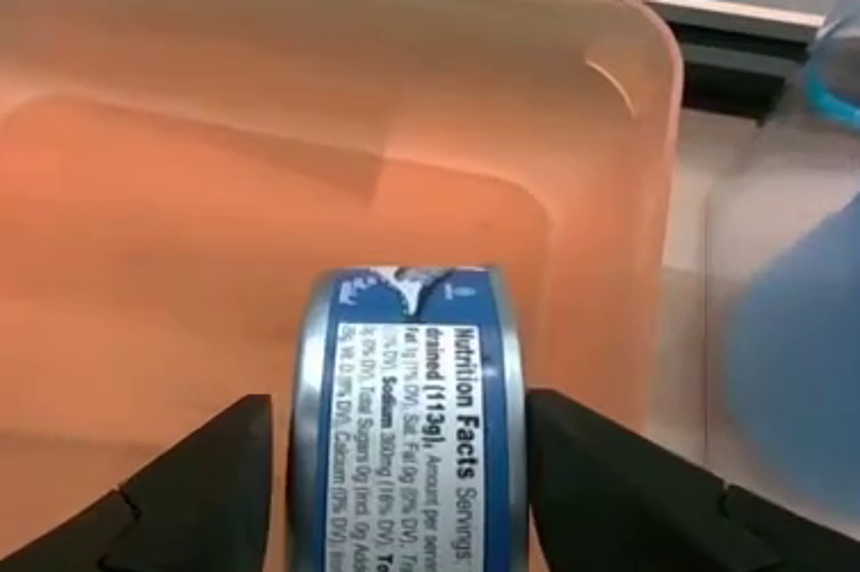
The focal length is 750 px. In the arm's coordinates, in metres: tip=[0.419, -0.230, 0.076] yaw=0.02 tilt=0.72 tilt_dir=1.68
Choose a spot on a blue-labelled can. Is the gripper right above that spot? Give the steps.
Blue-labelled can: at (409, 481)
Spot straight below the gripper: (414, 431)
Error right in the picture ≈ -0.001 m
Error up in the picture ≈ -0.008 m
Picture right, in the arm's axes = (cos(yaw), sin(yaw)) = (cos(0.02), sin(0.02)) = (1.000, 0.020)
Picture up, in the arm's axes = (-sin(yaw), cos(yaw)) = (-0.020, 1.000)
Move = error right * picture right + error up * picture up = -0.001 * (1.000, 0.020) + (-0.008) * (-0.020, 1.000) = (-0.001, -0.008) m
New position = tip + move = (0.419, -0.230) + (-0.001, -0.008) = (0.418, -0.238) m
Length of the move = sqrt((-0.001)^2 + (-0.008)^2) = 0.008 m
Lined up (within 0.02 m)? 0.008 < 0.02, so yes
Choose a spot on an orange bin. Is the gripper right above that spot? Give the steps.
Orange bin: at (30, 201)
Spot straight below the gripper: (414, 431)
Error right in the picture ≈ -0.106 m
Error up in the picture ≈ 0.081 m
Picture right, in the arm's axes = (cos(yaw), sin(yaw)) = (cos(0.02), sin(0.02)) = (1.000, 0.020)
Picture up, in the arm's axes = (-sin(yaw), cos(yaw)) = (-0.020, 1.000)
Move = error right * picture right + error up * picture up = -0.106 * (1.000, 0.020) + 0.081 * (-0.020, 1.000) = (-0.108, 0.079) m
New position = tip + move = (0.419, -0.230) + (-0.108, 0.079) = (0.311, -0.151) m
Length of the move = sqrt((-0.108)^2 + 0.079^2) = 0.134 m
Lined up (within 0.02 m)? 0.134 >= 0.02, so no
